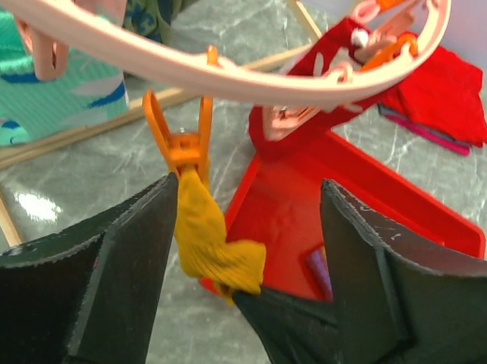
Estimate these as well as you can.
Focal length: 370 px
With respect to the fingers, the mustard-yellow knit sock is located on the left.
The camera sees the mustard-yellow knit sock at a depth of 21 cm.
